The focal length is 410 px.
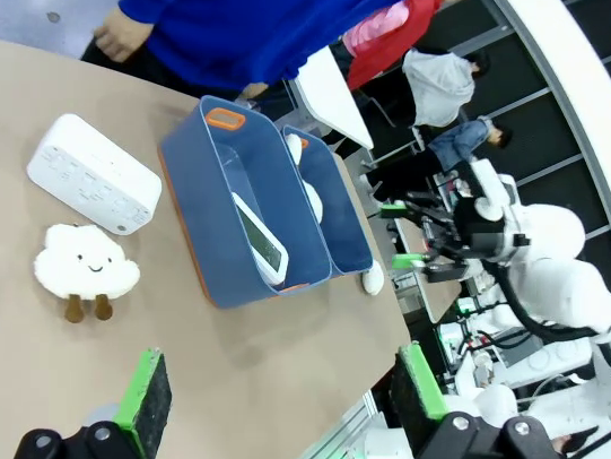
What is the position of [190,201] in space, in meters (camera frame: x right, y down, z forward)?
(-0.147, -0.036, 0.511)

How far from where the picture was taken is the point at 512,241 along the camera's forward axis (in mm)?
541

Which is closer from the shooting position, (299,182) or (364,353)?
(299,182)

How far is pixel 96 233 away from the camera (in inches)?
14.39

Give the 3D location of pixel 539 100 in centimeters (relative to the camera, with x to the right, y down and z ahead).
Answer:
(241.3, -134.7, 361.7)

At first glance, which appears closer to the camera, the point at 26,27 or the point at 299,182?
the point at 299,182

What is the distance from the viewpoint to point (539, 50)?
3432 millimetres

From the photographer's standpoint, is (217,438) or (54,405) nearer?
(54,405)

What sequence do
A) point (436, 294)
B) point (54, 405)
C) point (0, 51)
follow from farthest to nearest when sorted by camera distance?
point (436, 294), point (0, 51), point (54, 405)

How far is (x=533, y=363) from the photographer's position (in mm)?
3407

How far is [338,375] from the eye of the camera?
707mm

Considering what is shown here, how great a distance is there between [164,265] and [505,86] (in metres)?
4.28

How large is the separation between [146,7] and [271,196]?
37.9cm

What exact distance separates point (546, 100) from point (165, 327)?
4359mm

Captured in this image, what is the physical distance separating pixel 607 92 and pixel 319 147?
3.97 meters

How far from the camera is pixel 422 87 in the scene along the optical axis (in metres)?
2.73

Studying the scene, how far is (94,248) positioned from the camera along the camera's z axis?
13.79 inches

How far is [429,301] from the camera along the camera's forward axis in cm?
195.6

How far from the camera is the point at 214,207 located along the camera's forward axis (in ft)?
1.60

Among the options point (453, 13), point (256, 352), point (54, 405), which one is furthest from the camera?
point (453, 13)

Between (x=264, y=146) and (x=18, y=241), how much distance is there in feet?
1.43

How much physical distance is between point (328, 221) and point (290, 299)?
0.23 m

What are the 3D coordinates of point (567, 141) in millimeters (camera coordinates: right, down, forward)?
(2681, -917, 3541)
